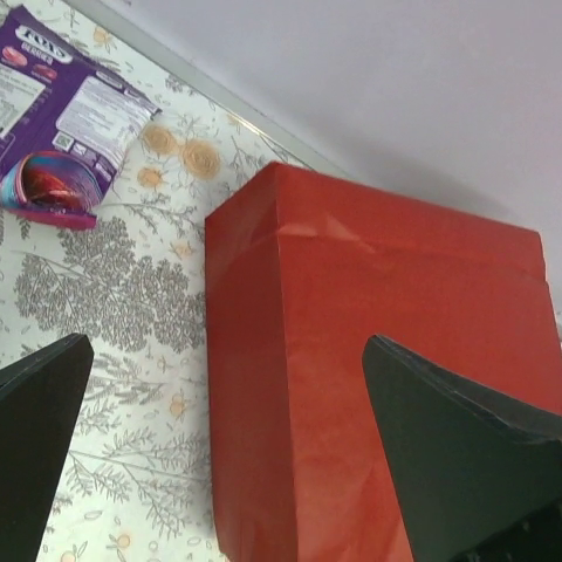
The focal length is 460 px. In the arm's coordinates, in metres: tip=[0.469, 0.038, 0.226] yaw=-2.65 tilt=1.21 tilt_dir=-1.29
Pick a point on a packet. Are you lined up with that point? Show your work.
Packet: pixel (38, 123)
Where the gripper would land if lowered vertically: (88, 385)
Error right in the image ≈ -0.058 m
Error up in the image ≈ 0.180 m
Image right, in the arm's axes = (cos(yaw), sin(yaw)) = (cos(-2.65), sin(-2.65)) = (-0.882, -0.472)
Image up, in the arm's axes = (-sin(yaw), cos(yaw)) = (0.472, -0.882)
Move = error right × image right + error up × image up = -0.058 × (-0.882, -0.472) + 0.180 × (0.472, -0.882) = (0.136, -0.131) m
Target = tip + move = (0.469, 0.038) + (0.136, -0.131) = (0.605, -0.093) m
Length of the move = √(0.136² + (-0.131)²) = 0.189 m
Lined up (within 0.02 m)? 0.189 ≥ 0.02, so no
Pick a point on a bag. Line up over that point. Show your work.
Bag: pixel (321, 264)
Where the gripper would land if lowered vertically: (88, 385)
Error right in the image ≈ 0.118 m
Error up in the image ≈ 0.074 m
Image right, in the arm's axes = (cos(yaw), sin(yaw)) = (cos(-2.65), sin(-2.65)) = (-0.882, -0.472)
Image up, in the arm's axes = (-sin(yaw), cos(yaw)) = (0.472, -0.882)
Move = error right × image right + error up × image up = 0.118 × (-0.882, -0.472) + 0.074 × (0.472, -0.882) = (-0.069, -0.121) m
Target = tip + move = (0.469, 0.038) + (-0.069, -0.121) = (0.400, -0.083) m
Length of the move = √((-0.069)² + (-0.121)²) = 0.139 m
Lined up to begin with (within 0.02 m)? 0.139 ≥ 0.02, so no
